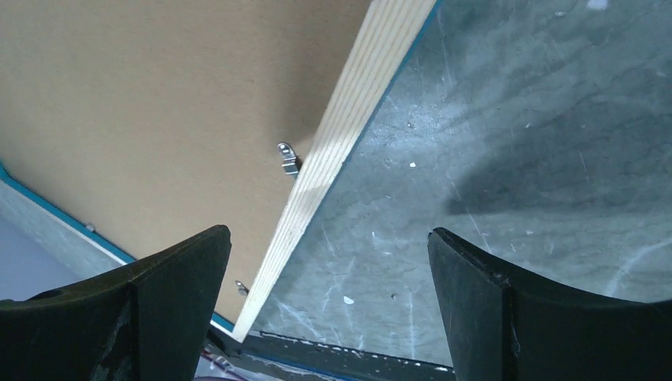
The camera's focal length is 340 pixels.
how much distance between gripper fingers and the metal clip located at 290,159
4.5 cm

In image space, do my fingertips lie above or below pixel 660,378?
above

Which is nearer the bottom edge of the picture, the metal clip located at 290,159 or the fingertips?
the fingertips

